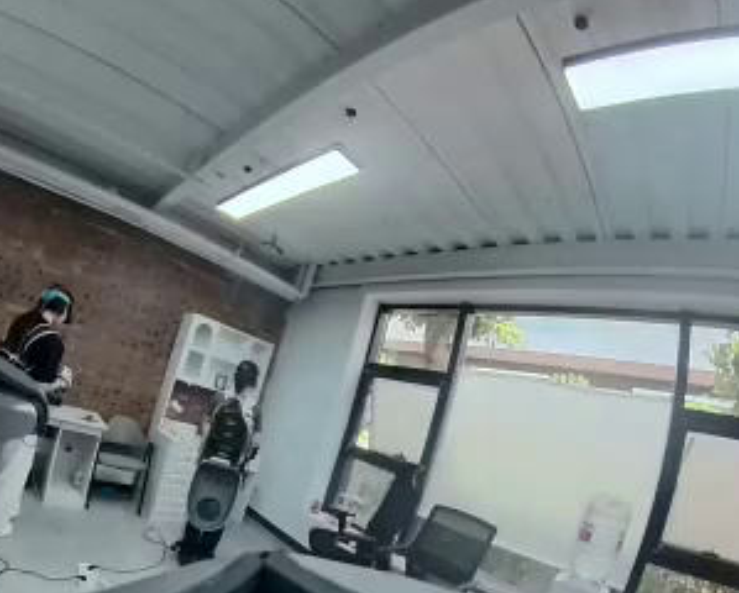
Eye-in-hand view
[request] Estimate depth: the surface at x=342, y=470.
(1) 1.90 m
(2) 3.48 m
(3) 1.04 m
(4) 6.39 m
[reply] 2
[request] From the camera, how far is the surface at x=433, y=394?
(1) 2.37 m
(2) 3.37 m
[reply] 2
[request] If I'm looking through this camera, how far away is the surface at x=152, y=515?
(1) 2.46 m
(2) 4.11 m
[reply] 1
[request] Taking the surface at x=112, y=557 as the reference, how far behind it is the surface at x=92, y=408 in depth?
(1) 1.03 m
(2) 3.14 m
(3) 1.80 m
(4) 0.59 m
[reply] 1
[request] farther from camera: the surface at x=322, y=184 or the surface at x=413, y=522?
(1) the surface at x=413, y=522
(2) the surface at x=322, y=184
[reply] 1
